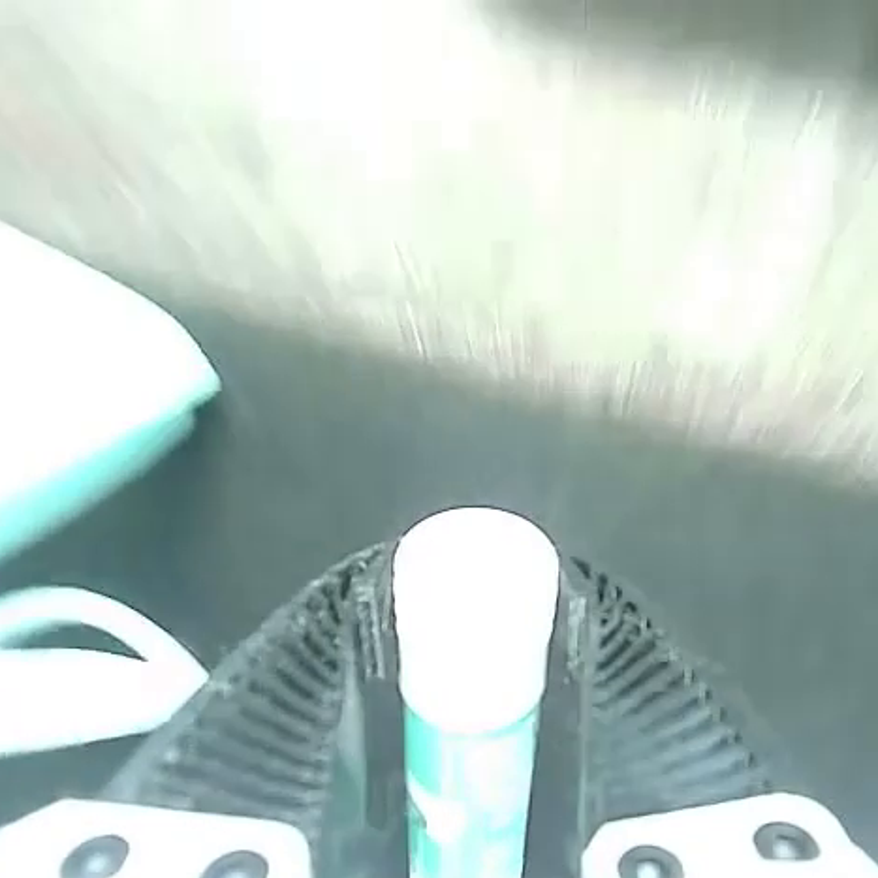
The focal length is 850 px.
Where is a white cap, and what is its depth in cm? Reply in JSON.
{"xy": [474, 568], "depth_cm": 11.6}
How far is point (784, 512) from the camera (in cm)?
25.2
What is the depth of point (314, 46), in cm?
22.3
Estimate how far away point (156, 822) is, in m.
0.080
